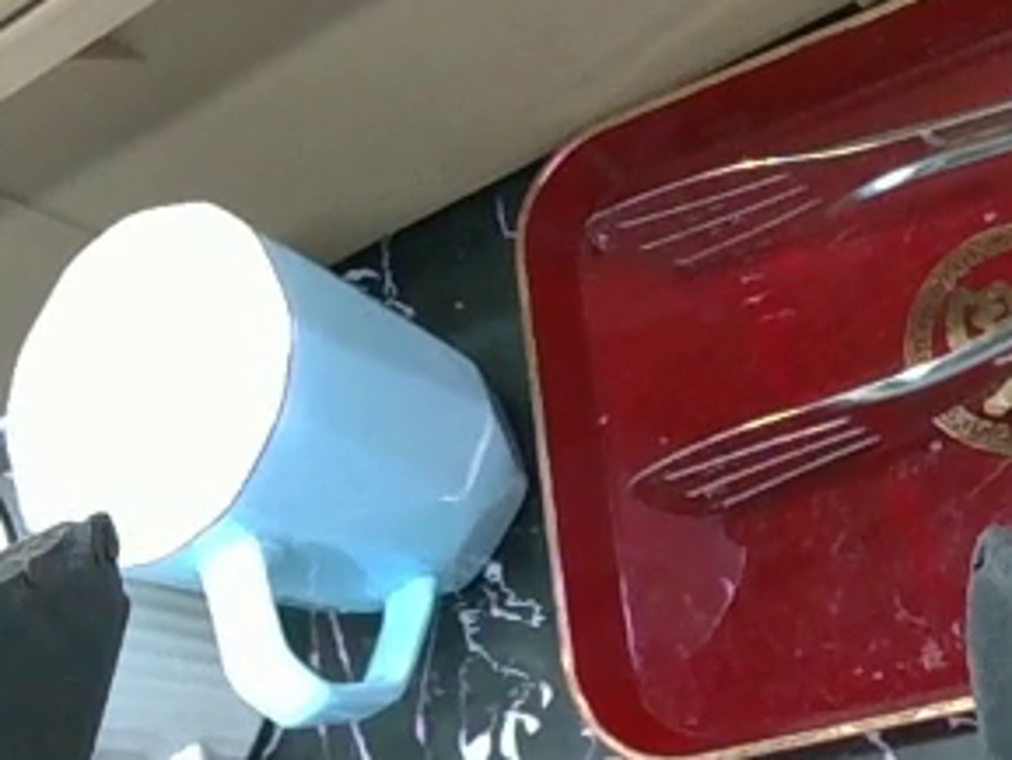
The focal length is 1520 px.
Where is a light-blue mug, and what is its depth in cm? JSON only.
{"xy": [243, 411], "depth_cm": 31.0}
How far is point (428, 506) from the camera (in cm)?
35.7
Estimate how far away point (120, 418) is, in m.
0.33
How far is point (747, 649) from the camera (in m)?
0.36
